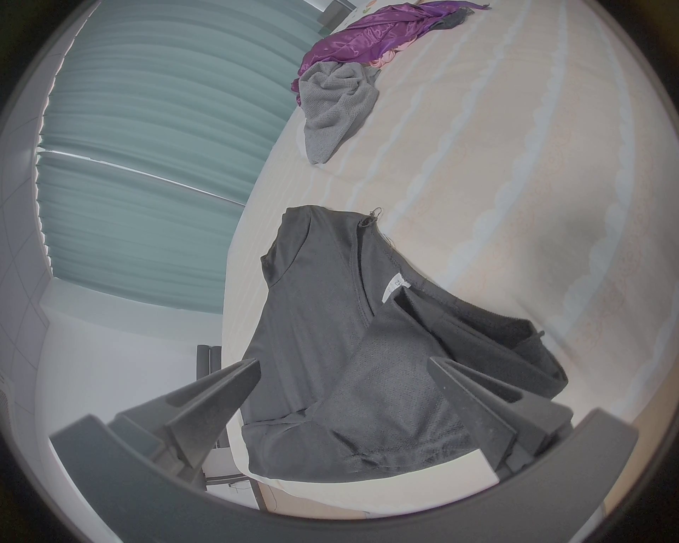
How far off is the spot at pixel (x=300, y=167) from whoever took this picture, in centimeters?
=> around 41 cm
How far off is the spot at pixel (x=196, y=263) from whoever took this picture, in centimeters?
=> around 172 cm
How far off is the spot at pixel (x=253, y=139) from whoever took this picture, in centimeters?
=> around 115 cm
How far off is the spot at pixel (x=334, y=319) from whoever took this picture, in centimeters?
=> around 20 cm
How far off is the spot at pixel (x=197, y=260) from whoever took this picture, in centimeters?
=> around 169 cm
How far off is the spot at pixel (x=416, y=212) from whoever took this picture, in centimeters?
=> around 15 cm
